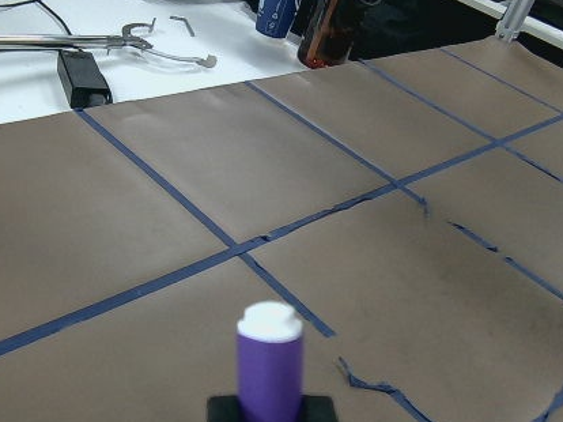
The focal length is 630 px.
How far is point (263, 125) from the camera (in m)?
0.70
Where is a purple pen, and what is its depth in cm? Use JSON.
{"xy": [269, 330], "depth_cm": 14.2}
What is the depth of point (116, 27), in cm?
101.1
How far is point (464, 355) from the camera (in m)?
0.48
